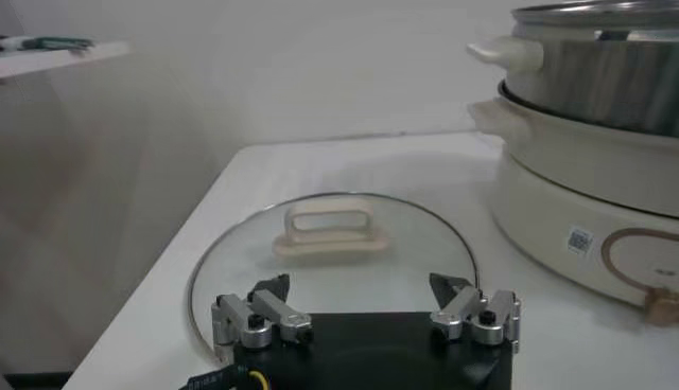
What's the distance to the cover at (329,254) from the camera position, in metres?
0.366 metres.

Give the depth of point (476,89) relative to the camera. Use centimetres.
64.2 centimetres.

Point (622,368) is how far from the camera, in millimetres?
238 millimetres.

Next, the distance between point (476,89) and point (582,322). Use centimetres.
47.9 centimetres.

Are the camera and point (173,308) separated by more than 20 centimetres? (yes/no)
Yes.

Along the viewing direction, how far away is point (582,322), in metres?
0.273 metres.

